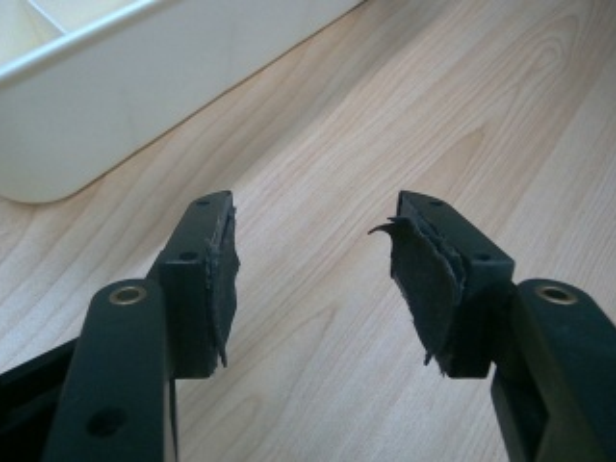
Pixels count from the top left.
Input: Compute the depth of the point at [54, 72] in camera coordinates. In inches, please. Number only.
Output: 4.8
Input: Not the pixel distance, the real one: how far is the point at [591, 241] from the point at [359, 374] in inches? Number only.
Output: 5.9
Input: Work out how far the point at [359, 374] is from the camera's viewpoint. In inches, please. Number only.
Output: 6.7
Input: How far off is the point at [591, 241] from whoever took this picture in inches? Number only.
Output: 8.9
